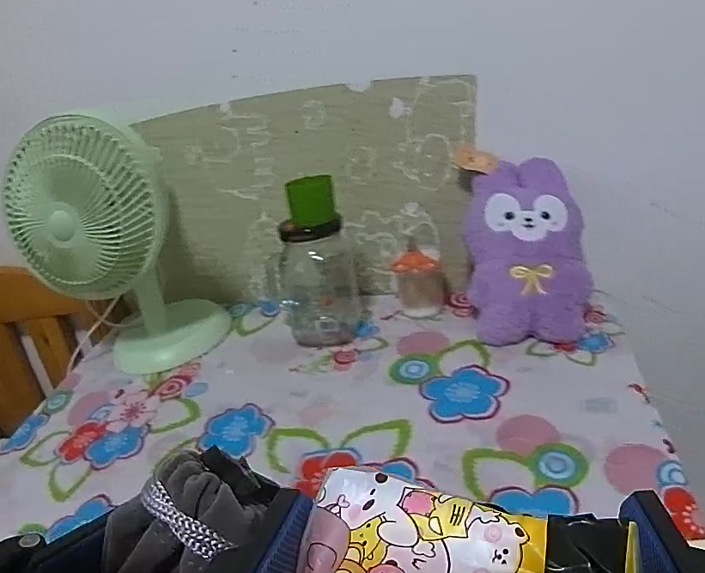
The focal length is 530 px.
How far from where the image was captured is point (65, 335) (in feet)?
2.737

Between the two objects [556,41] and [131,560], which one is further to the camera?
[556,41]

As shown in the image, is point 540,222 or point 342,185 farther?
point 342,185

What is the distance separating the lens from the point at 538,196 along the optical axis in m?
0.561

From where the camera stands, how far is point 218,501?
0.120 metres

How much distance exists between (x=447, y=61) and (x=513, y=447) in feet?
1.453

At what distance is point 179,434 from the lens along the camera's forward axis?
491 millimetres

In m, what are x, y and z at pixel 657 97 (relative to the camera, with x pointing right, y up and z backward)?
(0.354, 0.246, -0.541)

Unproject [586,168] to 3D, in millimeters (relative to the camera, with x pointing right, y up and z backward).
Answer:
(279, 153, -598)

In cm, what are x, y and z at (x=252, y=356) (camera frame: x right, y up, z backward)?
(-11.9, -7.8, -60.9)

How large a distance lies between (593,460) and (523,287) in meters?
0.210

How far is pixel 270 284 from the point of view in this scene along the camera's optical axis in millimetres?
748

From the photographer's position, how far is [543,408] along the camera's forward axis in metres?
0.437

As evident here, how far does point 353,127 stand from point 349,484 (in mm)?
580

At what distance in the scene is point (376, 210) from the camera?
67.8 centimetres

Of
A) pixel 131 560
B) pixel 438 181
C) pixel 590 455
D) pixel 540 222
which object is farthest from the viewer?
pixel 438 181

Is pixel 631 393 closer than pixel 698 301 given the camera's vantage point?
Yes

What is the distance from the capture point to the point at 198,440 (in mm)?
476

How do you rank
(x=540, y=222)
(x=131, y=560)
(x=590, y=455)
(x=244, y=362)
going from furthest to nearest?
(x=244, y=362) → (x=540, y=222) → (x=590, y=455) → (x=131, y=560)

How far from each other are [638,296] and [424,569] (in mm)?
666

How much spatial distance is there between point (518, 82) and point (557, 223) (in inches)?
7.24

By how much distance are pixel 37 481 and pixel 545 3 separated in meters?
0.756

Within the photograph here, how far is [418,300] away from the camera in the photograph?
629mm
